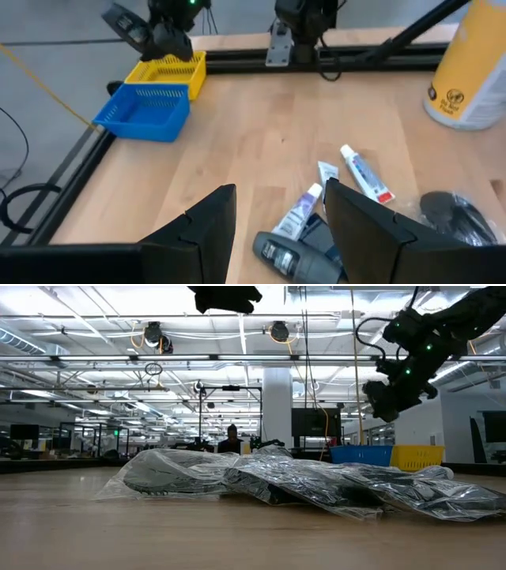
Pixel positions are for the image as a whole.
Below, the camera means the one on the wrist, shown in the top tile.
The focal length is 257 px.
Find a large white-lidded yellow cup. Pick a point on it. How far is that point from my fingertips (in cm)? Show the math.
Where the fingertips would meet: pixel (278, 189), depth ≈ 11.0 cm
Large white-lidded yellow cup: pixel (466, 71), depth ≈ 35.2 cm
Forward = object depth - fingertip depth = 35.2 - 11.0 = 24.2 cm
Right of the fingertips ≈ 28.4 cm
Down from the fingertips ≈ -12.1 cm
Distance = √(forward² + right² + down²) = √(24.2² + 28.4² + (-12.1)²) = 39.2 cm
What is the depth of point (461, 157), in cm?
38.0
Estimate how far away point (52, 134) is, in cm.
187.0
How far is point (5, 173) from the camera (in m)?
1.679
